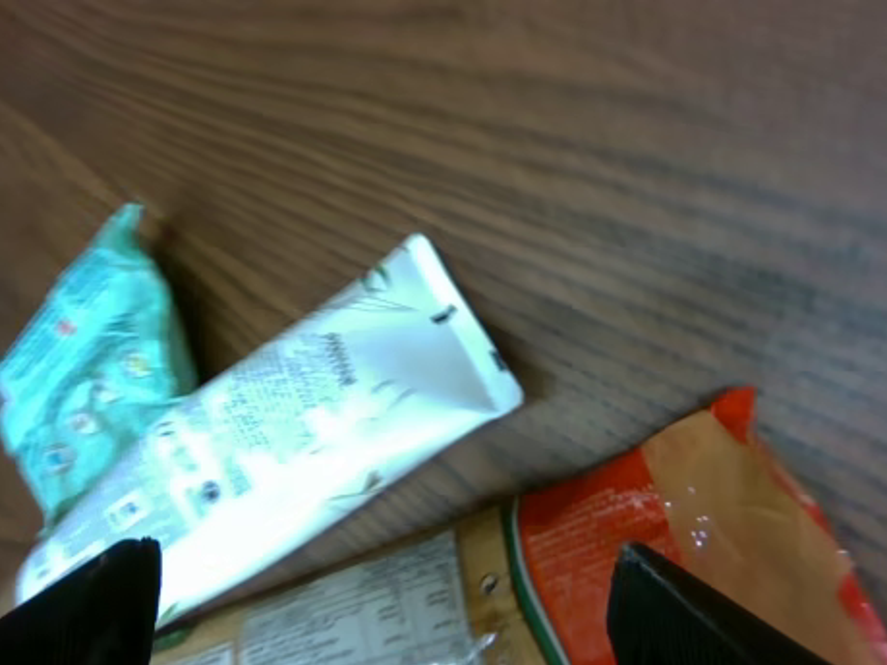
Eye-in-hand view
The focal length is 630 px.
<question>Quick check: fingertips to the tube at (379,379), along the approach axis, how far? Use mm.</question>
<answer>Close to 86 mm.</answer>
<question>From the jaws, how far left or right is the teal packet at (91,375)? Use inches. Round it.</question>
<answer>Approximately 4 in to the left.</answer>
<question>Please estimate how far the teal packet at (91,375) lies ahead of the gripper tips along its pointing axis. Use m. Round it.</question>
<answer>I'd say 0.14 m.</answer>
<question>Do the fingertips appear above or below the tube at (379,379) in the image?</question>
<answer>The fingertips appear below the tube at (379,379) in the image.</answer>
